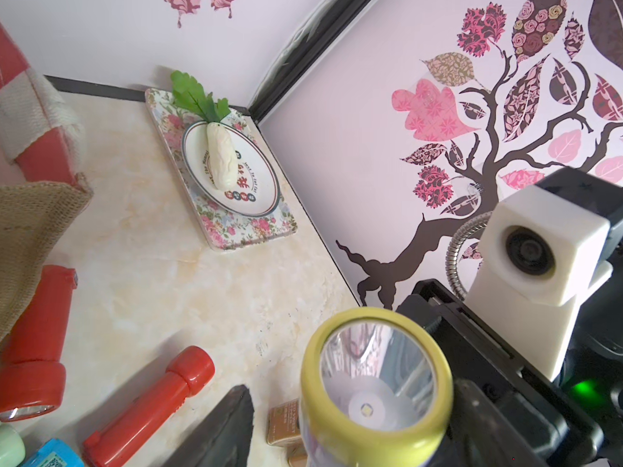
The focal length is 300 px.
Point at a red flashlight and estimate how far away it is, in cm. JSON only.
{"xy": [112, 444], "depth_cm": 26.5}
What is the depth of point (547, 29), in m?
0.544
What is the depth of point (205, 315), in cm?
42.3
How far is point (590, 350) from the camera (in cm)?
18.7
